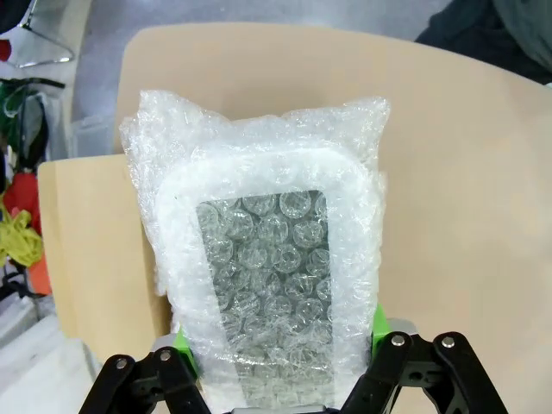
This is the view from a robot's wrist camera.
Question: At what distance from the camera does the flat wrapped clock at x=266, y=277 appear, in mm? A rough figure will do.
Answer: Around 99 mm

Question: depth of the surface at x=279, y=245
(Unit: mm) A rough figure will do.
Answer: Around 96 mm

Question: Please estimate how far the surface at x=78, y=89 lies from the flat wrapped clock at x=266, y=277. (Unit: mm) A rough figure will do.
Answer: Around 1567 mm

Question: Which is further into the scene, the surface at x=182, y=204 or the surface at x=31, y=346?
Answer: The surface at x=31, y=346

